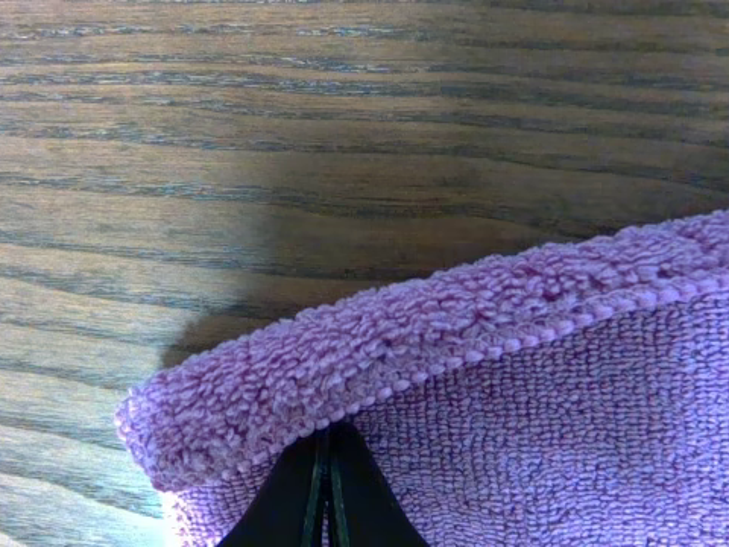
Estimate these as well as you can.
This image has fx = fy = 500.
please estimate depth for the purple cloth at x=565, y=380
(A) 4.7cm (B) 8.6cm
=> B
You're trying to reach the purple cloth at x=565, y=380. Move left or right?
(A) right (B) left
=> A
